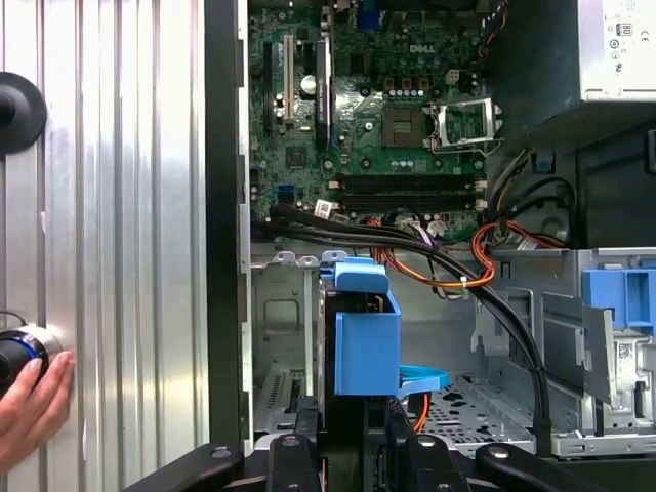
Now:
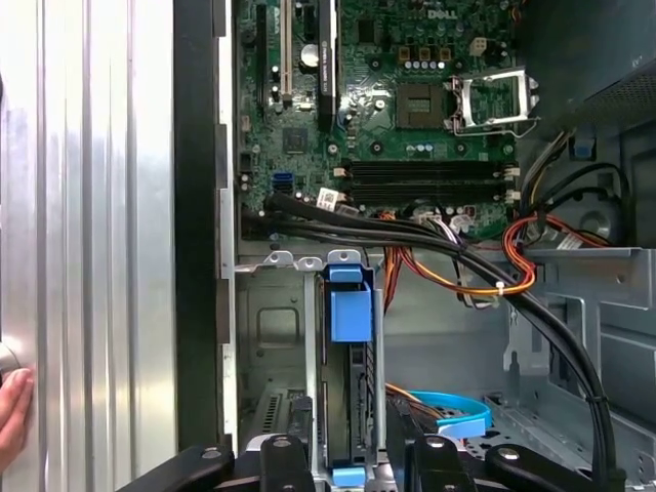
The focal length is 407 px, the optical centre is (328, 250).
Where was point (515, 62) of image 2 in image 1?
[484, 89]
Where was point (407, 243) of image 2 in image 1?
[390, 245]
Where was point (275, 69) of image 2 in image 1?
[279, 97]
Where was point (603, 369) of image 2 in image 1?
[545, 346]
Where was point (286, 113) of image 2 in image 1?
[289, 134]
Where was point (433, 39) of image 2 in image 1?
[414, 70]
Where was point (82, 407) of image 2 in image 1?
[114, 384]
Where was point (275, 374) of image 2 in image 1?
[279, 356]
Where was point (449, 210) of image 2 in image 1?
[427, 217]
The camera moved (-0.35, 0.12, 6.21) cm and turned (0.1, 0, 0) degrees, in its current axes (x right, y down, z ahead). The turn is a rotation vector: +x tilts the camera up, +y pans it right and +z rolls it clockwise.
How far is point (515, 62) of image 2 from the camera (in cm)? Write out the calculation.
In image 1: (484, 89)
Lens distortion: small
Without the rotation = (484, 89) rotated by (-0.1, 0, 0) degrees = (484, 90)
Shift in x = 484 − 515 = -31 px
Pixels from centre = 484 − 328 = 156 px
Depth = (focal length × move right − pixels from centre × move ahead) / shift = (407 × (-0.35) − 156 × 6.21) / (-31) = (-142.45 − 968.76) / (-31) = -1111.21 / (-31) = 35.8 cm
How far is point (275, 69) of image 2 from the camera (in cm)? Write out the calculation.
In image 1: (279, 97)
Lens distortion: small
Without the rotation = (279, 97) rotated by (-0.1, 0, 0) degrees = (279, 98)
Shift in y = 98 − 69 = 29 px
Pixels from centre = 98 − 250 = -152 px
Depth = (focal length × move down − pixels from centre × move ahead) / shift = (407 × 0.12 − (-152) × 6.21) / 29 = (48.84 − (-943.92)) / 29 = 992.76 / 29 = 34.2 cm
